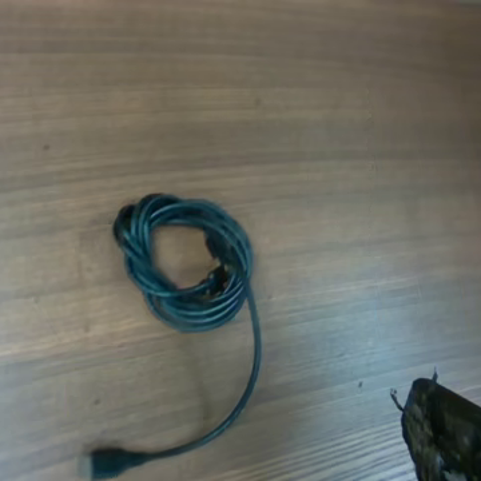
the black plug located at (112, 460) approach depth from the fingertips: 6 in
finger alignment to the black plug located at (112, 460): left 3 in and down 9 in
